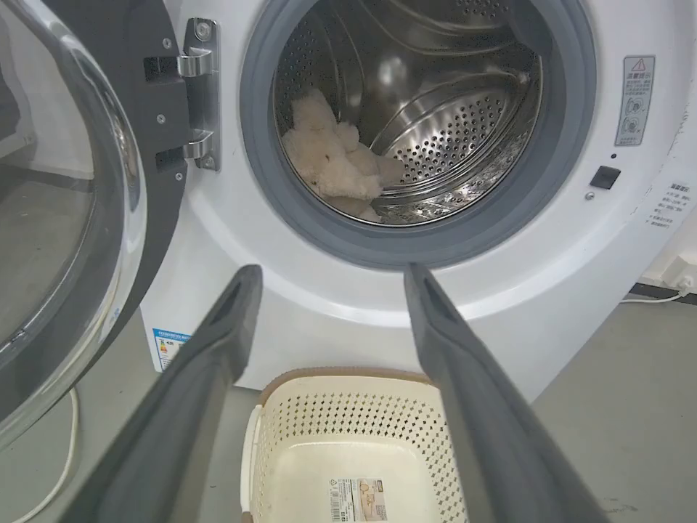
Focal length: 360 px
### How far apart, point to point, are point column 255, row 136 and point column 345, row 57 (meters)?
0.372 meters.

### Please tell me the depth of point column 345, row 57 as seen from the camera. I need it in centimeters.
62.4 centimeters.

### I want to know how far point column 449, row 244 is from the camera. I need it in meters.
0.424 meters.

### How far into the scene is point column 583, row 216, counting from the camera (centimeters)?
38.3 centimeters.

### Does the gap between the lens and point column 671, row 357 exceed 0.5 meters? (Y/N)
Y.

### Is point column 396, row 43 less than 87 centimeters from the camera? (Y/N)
Y.

